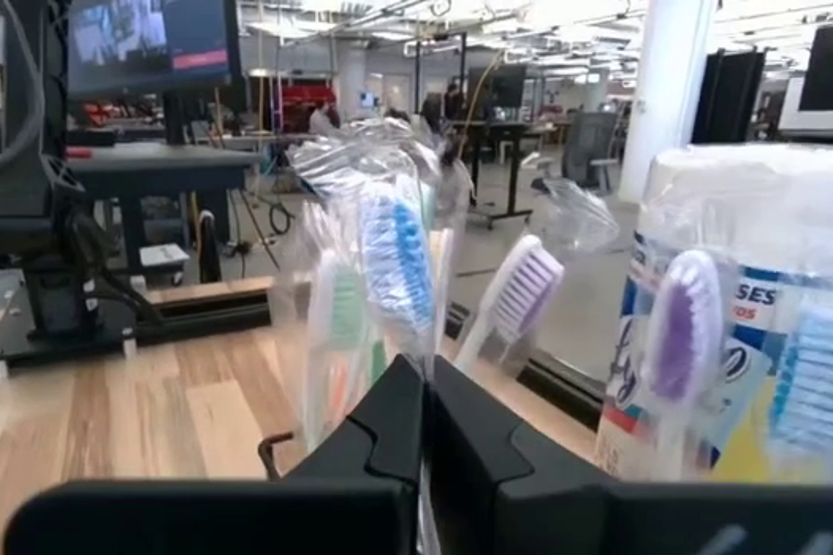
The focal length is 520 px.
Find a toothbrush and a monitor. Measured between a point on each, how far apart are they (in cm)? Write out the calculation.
Toothbrush: at (531, 271), depth: about 15.1 cm
Monitor: at (151, 46), depth: about 89.3 cm
Difference in the image plane: about 59.8 cm
Depth difference = 89.3 - 15.1 = 74.2 cm
Distance = sqrt(difference in the image plane^2 + depth difference^2) = sqrt(59.8^2 + 74.2^2) = 95.3 cm
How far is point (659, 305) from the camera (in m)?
0.190
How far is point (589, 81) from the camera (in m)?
5.204
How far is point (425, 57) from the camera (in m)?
5.216
